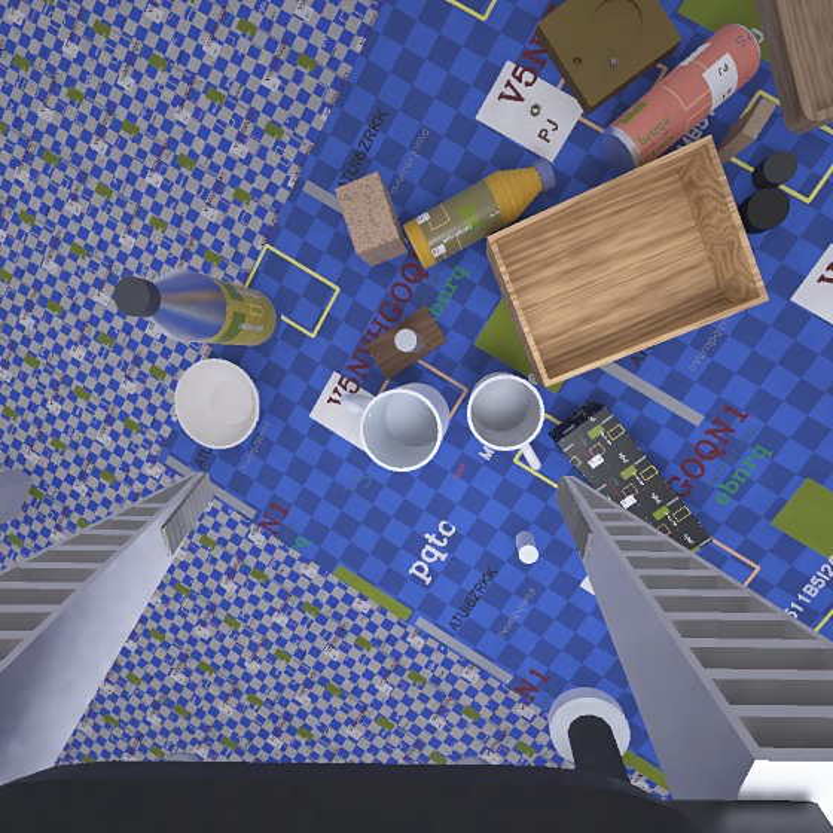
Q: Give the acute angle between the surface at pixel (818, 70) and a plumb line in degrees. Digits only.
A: 90
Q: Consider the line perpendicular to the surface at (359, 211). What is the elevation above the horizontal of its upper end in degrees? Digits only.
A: 90
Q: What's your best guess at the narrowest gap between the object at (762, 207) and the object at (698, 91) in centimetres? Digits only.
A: 8.7
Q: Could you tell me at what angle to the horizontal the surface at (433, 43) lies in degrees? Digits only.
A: 0
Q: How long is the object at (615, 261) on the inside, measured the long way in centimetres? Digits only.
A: 19.7
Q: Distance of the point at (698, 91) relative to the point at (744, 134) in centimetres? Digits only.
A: 5.7
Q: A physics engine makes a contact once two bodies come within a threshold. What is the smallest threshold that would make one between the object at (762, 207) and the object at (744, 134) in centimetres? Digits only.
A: 4.1
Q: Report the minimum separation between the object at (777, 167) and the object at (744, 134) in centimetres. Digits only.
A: 2.8
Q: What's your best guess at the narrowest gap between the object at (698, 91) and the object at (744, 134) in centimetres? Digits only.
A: 2.2
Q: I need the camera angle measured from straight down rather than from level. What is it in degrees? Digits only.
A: 10
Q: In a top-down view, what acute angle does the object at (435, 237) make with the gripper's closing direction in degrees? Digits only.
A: 28
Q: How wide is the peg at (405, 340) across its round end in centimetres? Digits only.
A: 2.2
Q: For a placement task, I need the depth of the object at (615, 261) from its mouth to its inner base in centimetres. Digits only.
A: 6.2
